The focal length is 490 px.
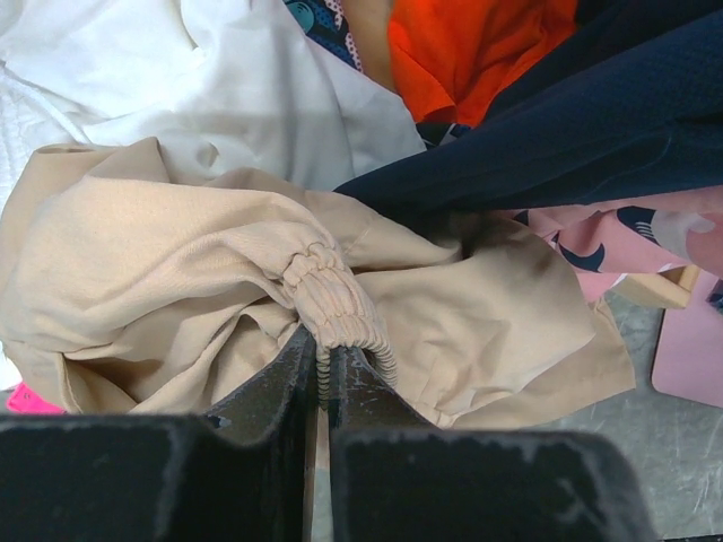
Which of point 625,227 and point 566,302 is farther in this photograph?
point 625,227

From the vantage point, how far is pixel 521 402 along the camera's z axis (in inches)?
16.93

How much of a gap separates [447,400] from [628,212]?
0.153 m

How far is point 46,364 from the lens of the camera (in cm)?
18.3

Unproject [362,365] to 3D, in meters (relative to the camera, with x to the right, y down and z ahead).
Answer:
(0.000, 0.020, 0.105)

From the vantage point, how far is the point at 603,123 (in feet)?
0.420

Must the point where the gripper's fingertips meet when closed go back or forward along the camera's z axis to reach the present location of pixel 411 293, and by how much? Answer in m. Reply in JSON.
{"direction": "forward", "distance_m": 0.084}

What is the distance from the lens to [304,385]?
9.5 cm

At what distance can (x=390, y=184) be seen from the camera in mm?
237

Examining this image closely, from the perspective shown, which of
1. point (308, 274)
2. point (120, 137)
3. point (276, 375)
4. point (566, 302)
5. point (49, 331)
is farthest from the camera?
point (120, 137)

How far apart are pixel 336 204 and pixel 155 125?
131 millimetres

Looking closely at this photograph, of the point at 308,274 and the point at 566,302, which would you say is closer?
the point at 308,274

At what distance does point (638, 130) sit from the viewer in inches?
4.88

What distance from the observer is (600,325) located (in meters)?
0.452

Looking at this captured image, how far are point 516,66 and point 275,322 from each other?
1.057ft

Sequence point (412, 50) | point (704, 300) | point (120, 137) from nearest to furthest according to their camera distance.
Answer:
point (120, 137) → point (412, 50) → point (704, 300)

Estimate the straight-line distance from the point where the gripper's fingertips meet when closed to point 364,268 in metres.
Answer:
0.087

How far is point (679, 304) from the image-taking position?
0.417 m

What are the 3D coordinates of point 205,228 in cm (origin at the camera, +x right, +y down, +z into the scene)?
(-5.1, -1.4, 15.6)

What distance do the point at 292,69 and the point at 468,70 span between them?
0.159 m

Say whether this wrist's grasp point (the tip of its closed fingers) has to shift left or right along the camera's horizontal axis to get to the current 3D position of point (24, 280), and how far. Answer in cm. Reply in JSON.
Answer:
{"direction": "left", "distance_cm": 10.6}

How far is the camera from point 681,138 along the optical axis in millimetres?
118

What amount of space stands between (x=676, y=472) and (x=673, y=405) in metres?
0.065

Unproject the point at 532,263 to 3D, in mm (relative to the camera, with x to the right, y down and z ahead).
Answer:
(84, -4, 242)

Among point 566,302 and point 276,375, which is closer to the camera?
point 276,375

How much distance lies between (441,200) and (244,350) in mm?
110

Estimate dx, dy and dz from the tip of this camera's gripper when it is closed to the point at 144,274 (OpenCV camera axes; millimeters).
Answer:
(-61, -17, 9)
